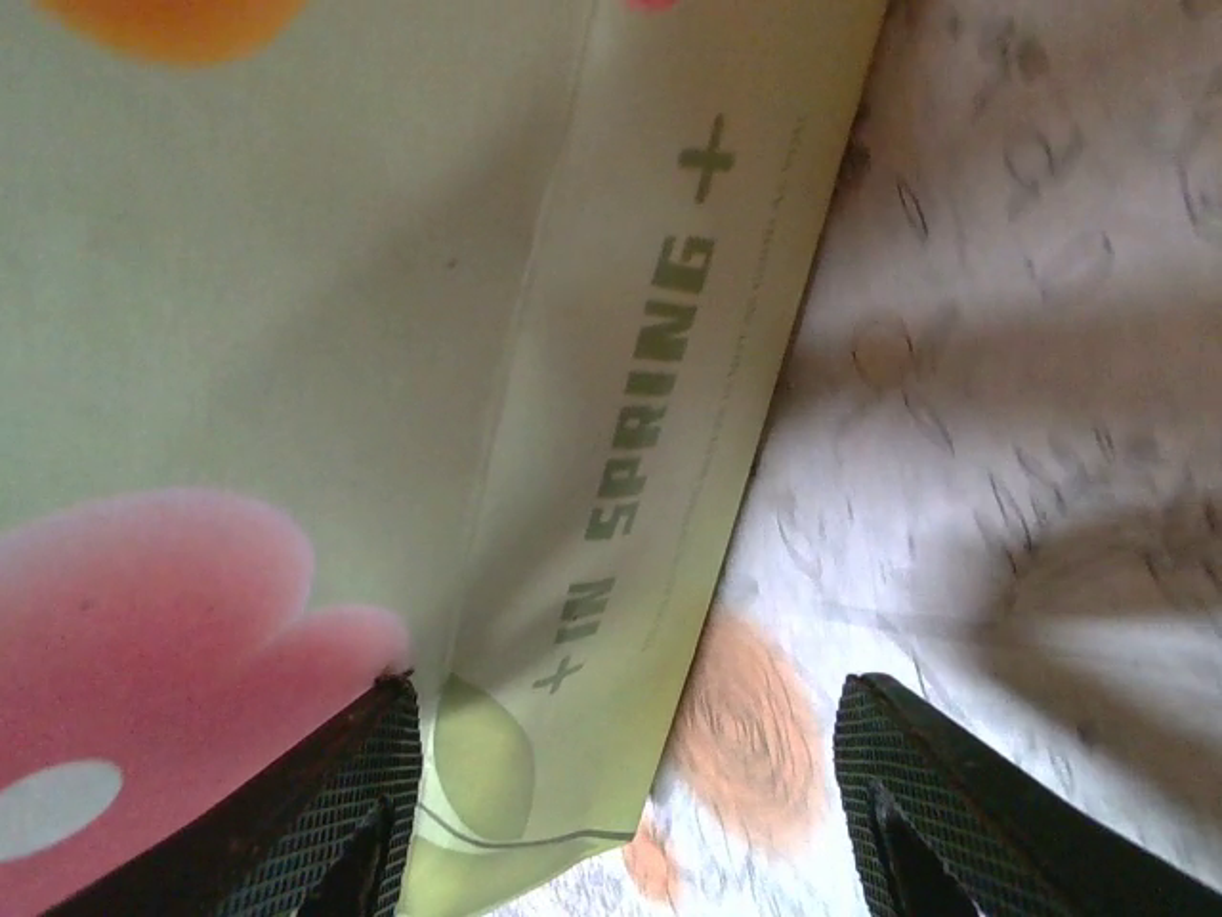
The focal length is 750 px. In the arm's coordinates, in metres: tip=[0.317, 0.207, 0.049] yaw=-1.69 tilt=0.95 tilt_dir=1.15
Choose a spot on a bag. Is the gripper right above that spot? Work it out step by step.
Bag: at (573, 574)
Going straight down, the gripper lands at: (803, 641)
Gap right in the picture ≈ -0.018 m
Gap up in the picture ≈ 0.013 m
Picture right, in the arm's axes = (cos(yaw), sin(yaw)) = (cos(-1.69), sin(-1.69)) = (-0.119, -0.993)
Picture up, in the arm's axes = (-sin(yaw), cos(yaw)) = (0.993, -0.119)
Move = gap right × picture right + gap up × picture up = -0.018 × (-0.119, -0.993) + 0.013 × (0.993, -0.119) = (0.015, 0.016) m
Goal = tip + move = (0.317, 0.207) + (0.015, 0.016) = (0.332, 0.223) m
Length of the move = √(0.015² + 0.016²) = 0.022 m
Lined up (within 0.02 m)? 0.022 ≥ 0.02, so no
